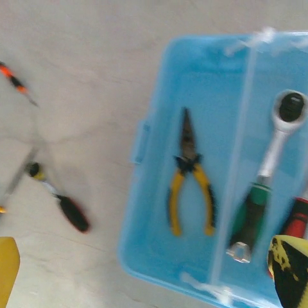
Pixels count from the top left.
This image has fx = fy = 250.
Should you shift left or right to be lined up with the green-handled wrench located at (267, 169)? -> right
How much approach distance remains between the fingertips and the green-handled wrench located at (267, 169) in m? Number only. -> 0.120
